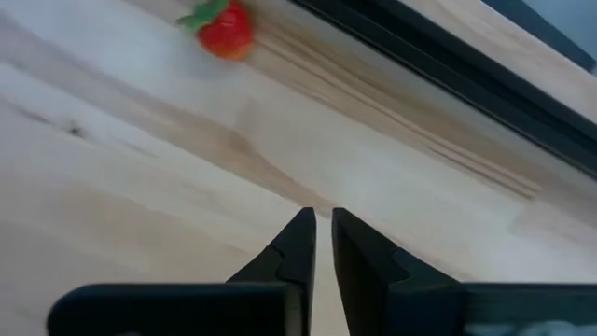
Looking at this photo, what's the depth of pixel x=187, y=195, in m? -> Looks like 0.177 meters.
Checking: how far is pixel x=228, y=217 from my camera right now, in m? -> That's 0.182 meters.
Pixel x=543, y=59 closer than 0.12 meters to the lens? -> no
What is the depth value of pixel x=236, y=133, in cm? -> It's 16.6 centimeters away.
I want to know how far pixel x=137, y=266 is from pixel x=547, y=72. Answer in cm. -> roughly 26.3 centimeters
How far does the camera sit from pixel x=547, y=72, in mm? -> 158 millimeters.
